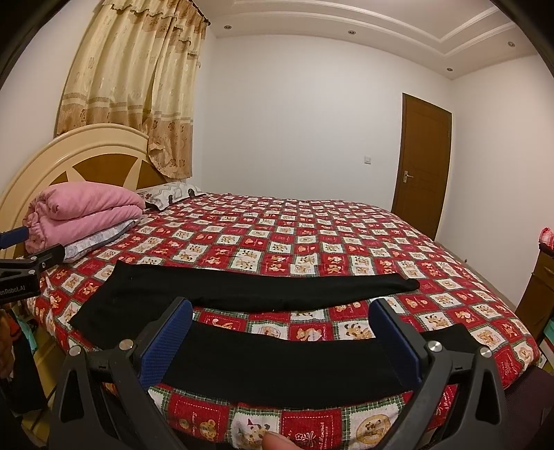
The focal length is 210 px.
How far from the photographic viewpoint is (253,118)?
7.335 ft

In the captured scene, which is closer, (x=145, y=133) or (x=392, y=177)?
(x=145, y=133)

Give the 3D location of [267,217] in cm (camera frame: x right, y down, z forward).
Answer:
(-6.3, -10.6, 109.3)

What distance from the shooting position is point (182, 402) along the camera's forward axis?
22.4 centimetres

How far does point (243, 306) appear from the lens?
42.9cm

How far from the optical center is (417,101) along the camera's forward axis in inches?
77.14

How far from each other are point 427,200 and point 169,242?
10.027ft

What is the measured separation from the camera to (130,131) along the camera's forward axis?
3.346ft

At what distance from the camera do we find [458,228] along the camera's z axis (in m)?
2.09

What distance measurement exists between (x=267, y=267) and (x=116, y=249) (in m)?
0.55

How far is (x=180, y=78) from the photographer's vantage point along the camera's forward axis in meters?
1.36

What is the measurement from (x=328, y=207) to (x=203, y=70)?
7.515 feet

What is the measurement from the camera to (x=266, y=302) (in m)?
0.44

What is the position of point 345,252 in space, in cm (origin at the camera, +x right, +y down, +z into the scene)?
(23.8, 5.3, 73.9)

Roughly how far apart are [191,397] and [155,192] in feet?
3.95

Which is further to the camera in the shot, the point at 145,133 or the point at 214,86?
the point at 214,86

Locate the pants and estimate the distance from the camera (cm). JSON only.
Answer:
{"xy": [262, 290], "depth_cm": 48.2}

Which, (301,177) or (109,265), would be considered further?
(301,177)
